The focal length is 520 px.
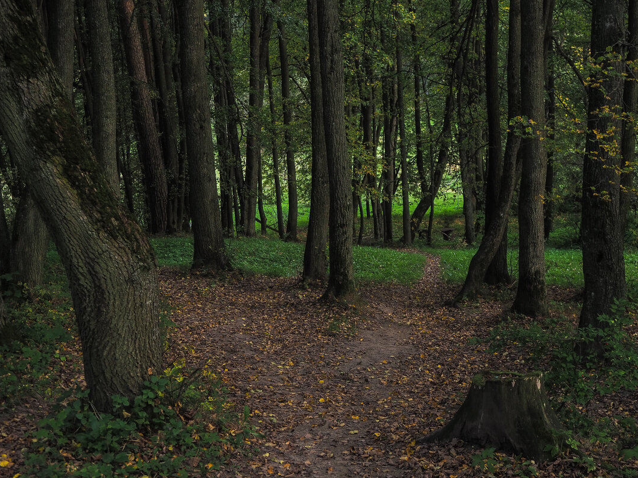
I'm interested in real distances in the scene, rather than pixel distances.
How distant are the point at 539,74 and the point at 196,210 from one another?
883 cm

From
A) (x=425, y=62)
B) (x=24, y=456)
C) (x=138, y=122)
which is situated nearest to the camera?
(x=24, y=456)

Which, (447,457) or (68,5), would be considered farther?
(68,5)

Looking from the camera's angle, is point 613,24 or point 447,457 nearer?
point 447,457

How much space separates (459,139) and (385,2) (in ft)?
16.6

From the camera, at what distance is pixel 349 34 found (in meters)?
16.0

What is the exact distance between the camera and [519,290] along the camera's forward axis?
457 inches

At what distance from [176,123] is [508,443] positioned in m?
18.6

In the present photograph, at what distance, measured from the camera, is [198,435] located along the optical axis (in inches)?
209

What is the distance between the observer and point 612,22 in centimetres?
724

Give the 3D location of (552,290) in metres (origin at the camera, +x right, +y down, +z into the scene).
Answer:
(6.40, 1.42, 13.99)

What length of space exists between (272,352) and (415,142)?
56.4 feet

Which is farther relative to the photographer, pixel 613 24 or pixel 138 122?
pixel 138 122

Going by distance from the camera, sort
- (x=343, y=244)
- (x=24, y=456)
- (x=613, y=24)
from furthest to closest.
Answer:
1. (x=343, y=244)
2. (x=613, y=24)
3. (x=24, y=456)

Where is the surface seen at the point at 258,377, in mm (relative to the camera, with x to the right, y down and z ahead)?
(-938, 2172, 8138)

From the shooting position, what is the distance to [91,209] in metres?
4.82

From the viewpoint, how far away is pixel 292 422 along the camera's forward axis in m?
6.72

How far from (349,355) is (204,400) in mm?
4097

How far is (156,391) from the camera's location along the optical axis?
17.2 ft

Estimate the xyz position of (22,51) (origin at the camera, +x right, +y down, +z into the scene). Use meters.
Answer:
(-2.60, -1.65, 4.62)

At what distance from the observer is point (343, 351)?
980 centimetres

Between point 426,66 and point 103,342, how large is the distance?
2251 centimetres

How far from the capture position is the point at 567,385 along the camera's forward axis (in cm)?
663
